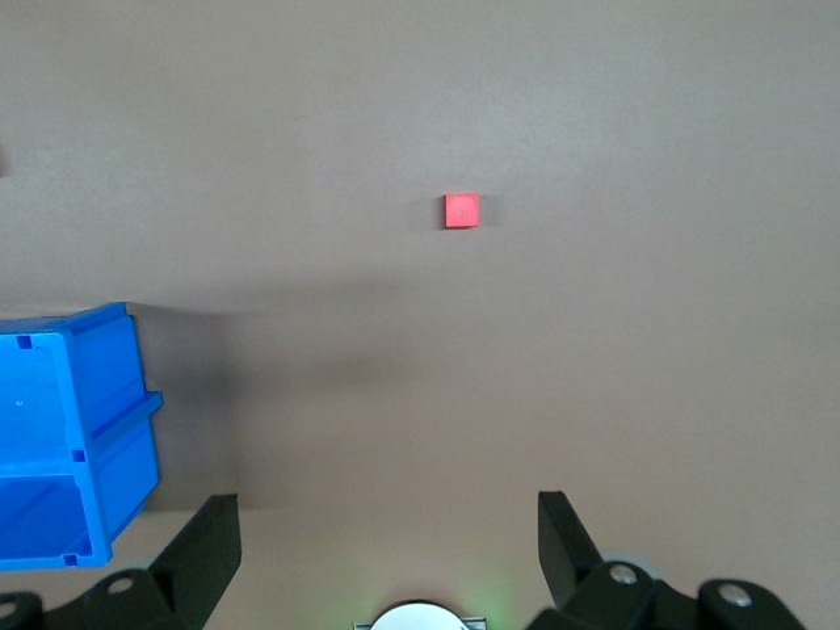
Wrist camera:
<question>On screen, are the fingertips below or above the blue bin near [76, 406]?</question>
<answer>Below.</answer>
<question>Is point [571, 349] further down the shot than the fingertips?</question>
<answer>No.</answer>
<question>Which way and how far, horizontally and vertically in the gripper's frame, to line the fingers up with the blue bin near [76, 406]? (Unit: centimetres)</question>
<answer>Left 31.3 centimetres; down 6.0 centimetres.</answer>
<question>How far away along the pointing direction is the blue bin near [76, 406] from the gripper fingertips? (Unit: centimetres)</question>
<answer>~30.9 centimetres.</answer>
